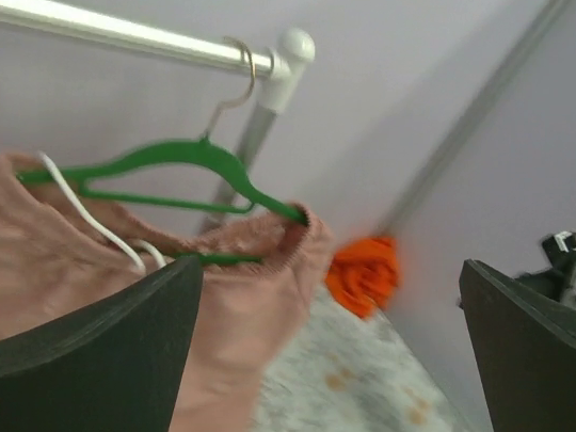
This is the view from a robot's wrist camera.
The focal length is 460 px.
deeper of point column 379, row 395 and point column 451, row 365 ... point column 451, row 365
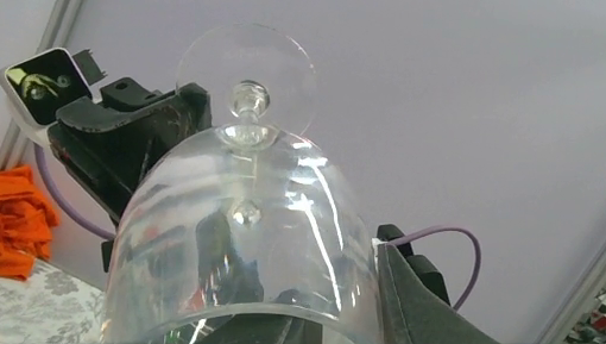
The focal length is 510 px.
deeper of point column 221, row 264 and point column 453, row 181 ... point column 453, row 181
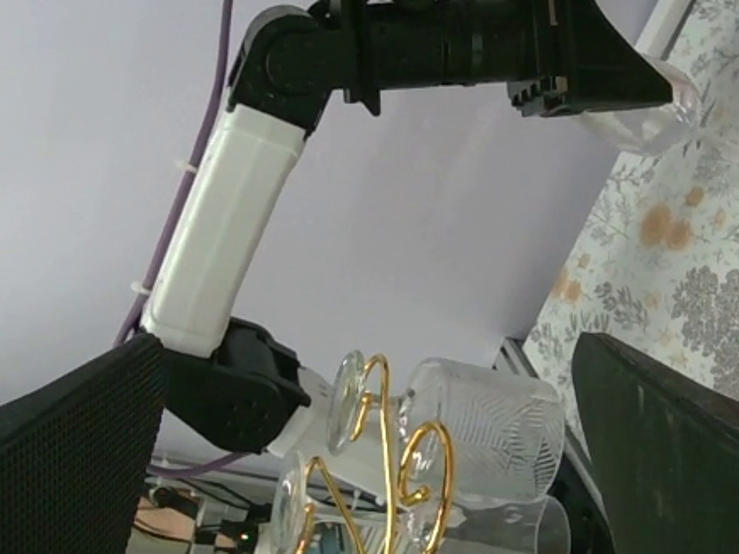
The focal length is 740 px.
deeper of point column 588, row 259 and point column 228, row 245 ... point column 588, row 259
